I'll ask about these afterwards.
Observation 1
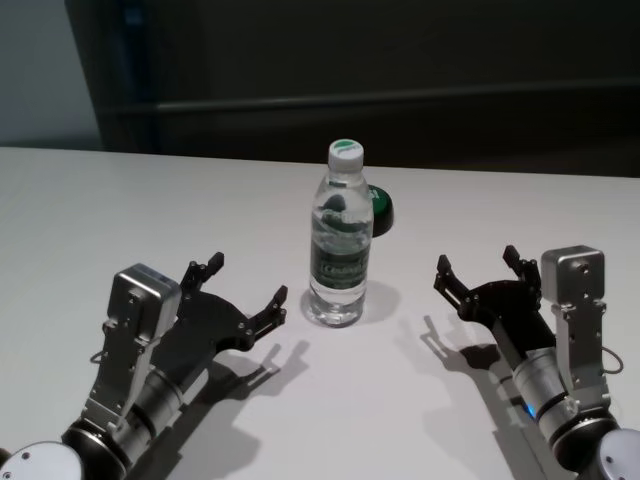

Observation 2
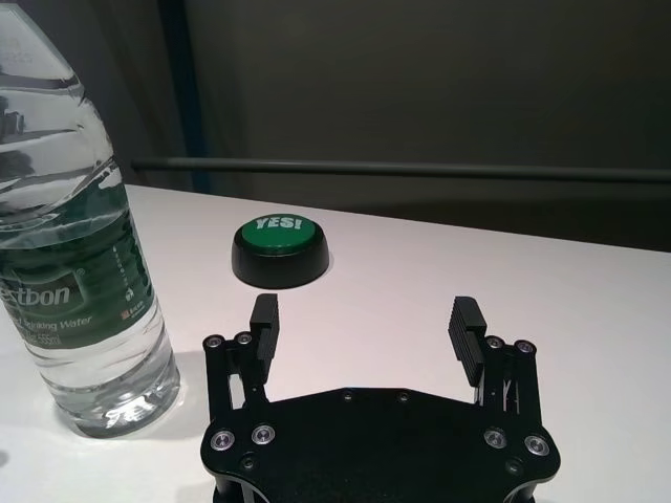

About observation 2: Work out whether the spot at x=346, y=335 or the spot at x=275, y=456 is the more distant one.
spot at x=346, y=335
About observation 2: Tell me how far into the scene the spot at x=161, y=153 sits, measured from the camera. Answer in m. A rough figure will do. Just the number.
0.90
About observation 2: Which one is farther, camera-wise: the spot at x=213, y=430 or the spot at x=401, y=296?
spot at x=401, y=296
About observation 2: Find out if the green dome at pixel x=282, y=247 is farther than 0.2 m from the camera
Yes
